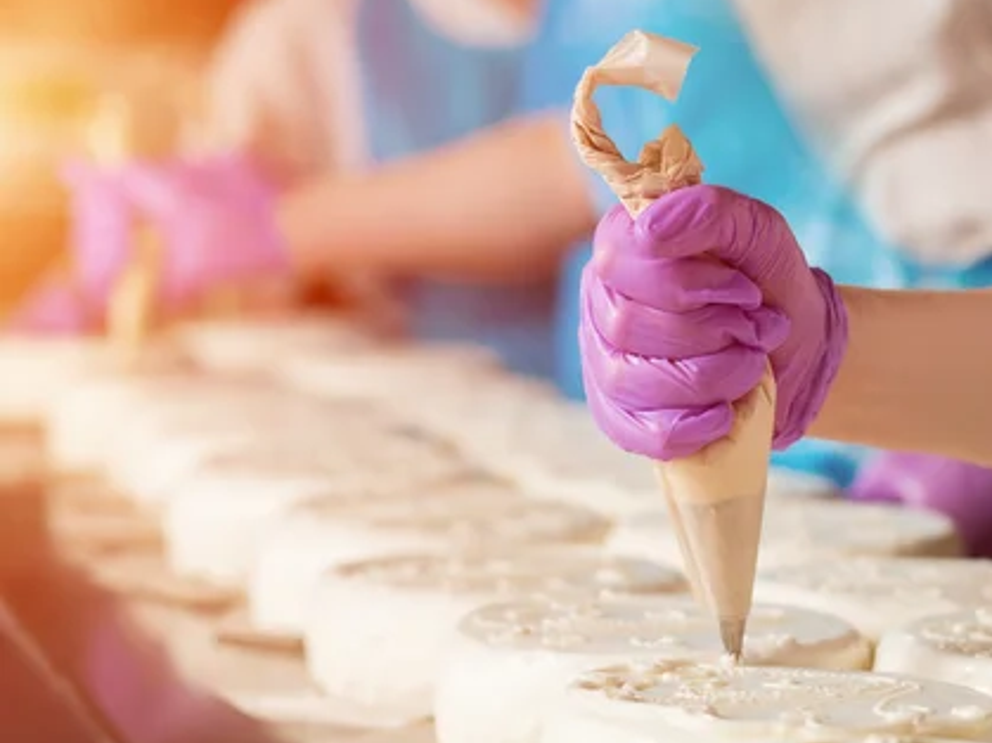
(1) Please estimate the real-world length of the piping bag at column 744, row 453, taking its longest visible dimension.
Solution: Approximately 26.5 cm
(2) Verify: width of the piping bag at column 744, row 453 > 3 cm?
Solution: Yes
(3) The pink latex glove at column 704, row 322 is how far from the camera?
Solution: Approximately 110.8 cm
(4) i need the depth for the piping bag at column 744, row 453
Solution: Approximately 111.9 cm
(5) how wide the pink latex glove at column 704, row 322 is?
Solution: Approximately 10.9 cm
